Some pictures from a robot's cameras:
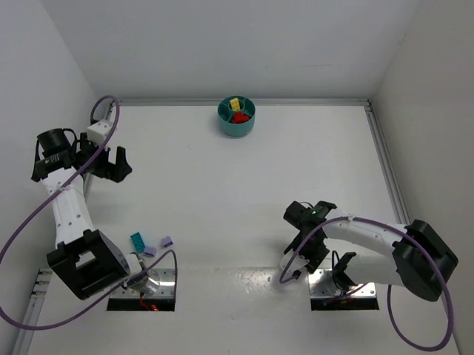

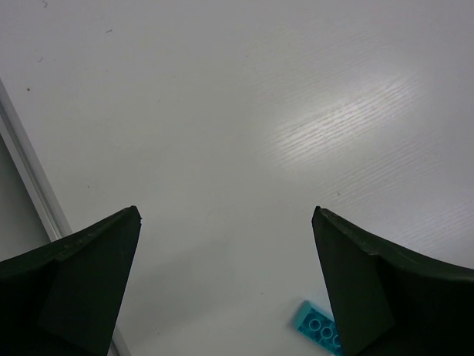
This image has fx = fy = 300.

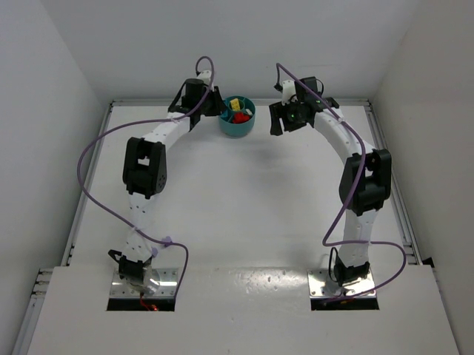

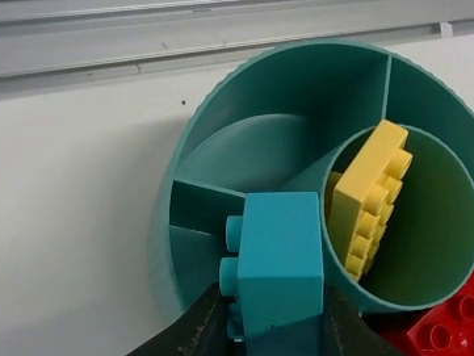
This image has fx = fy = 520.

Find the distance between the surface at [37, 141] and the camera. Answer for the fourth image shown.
about 25.7 centimetres
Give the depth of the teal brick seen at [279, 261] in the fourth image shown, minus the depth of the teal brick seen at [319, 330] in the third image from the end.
-21.4 centimetres
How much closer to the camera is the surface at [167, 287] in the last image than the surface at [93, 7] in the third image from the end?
18.7 centimetres
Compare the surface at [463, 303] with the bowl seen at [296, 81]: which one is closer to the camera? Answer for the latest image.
the surface at [463, 303]
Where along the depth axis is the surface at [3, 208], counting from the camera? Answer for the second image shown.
about 36.0 centimetres
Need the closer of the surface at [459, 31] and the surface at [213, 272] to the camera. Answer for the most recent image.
the surface at [213, 272]
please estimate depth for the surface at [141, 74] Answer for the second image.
about 35.7 centimetres
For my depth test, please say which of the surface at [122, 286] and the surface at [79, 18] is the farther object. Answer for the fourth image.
the surface at [79, 18]
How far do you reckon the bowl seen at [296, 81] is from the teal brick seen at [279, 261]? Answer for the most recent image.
about 12.2 centimetres
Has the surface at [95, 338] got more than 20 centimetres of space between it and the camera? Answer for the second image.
no
